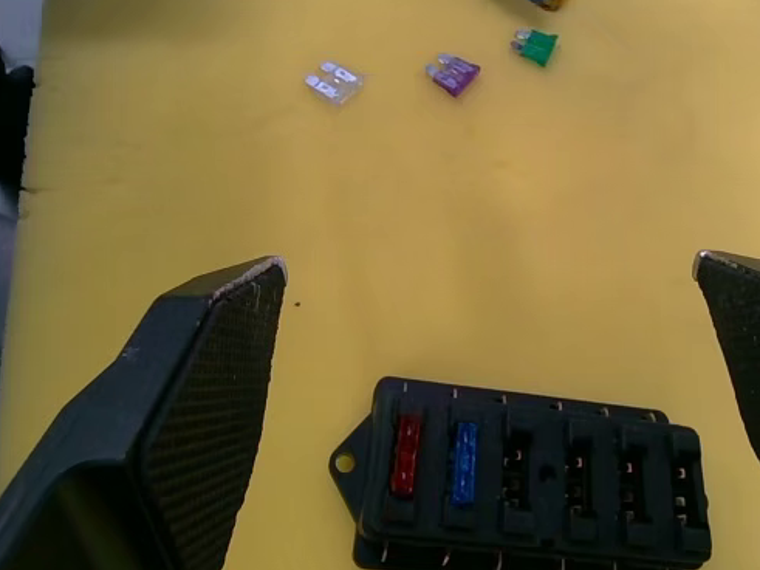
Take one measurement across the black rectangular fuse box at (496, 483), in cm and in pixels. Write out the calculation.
Physical size ≈ 10.2 cm
Endpoints: (329, 468), (705, 502)
Size in pixels = √((705 - 329)² + (502 - 468)²) = 378 px
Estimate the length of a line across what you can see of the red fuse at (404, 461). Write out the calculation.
Physical size ≈ 2.0 cm
Endpoints: (400, 495), (411, 416)
Size in pixels = √((411 - 400)² + (495 - 416)²) = 80 px
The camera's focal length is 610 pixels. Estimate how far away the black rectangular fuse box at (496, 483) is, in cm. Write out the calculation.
Distance = focal length · physical size / size in pixels = 610 · 10.2 / 378 = 16.5 cm
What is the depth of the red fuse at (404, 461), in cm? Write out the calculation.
Distance = focal length · physical size / size in pixels = 610 · 2.0 / 80 = 15.2 cm
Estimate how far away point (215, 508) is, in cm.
7.2
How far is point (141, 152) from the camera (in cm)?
22.3
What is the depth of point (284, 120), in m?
0.235
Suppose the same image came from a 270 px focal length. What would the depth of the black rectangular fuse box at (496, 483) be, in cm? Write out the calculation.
Distance = focal length · physical size / size in pixels = 270 · 10.2 / 378 = 7.3 cm
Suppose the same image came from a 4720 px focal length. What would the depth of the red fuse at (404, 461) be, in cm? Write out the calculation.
Distance = focal length · physical size / size in pixels = 4720 · 2.0 / 80 = 118.0 cm
